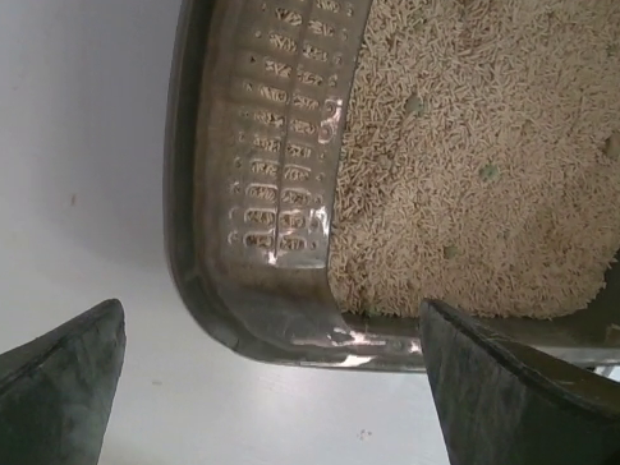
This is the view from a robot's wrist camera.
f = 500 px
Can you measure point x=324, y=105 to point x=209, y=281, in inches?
3 inches
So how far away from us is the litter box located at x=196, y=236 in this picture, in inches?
8 inches
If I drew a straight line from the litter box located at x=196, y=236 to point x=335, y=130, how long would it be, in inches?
3 inches
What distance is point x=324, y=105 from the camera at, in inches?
8 inches
